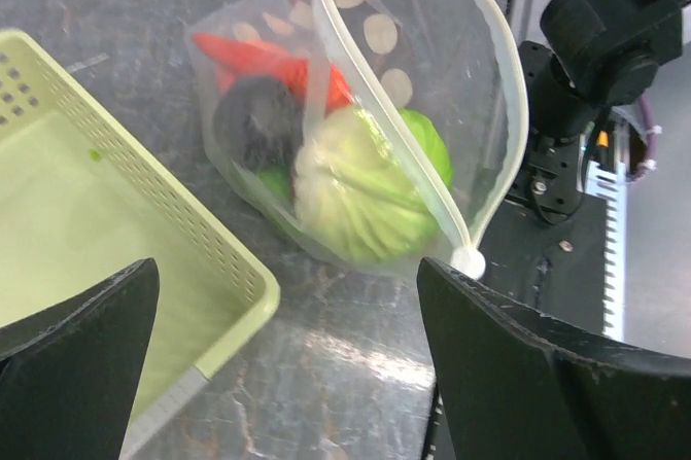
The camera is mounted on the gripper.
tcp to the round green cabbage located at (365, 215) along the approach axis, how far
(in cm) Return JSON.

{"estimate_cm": 7.4}

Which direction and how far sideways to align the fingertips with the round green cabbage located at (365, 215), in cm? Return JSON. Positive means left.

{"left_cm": -4.1}

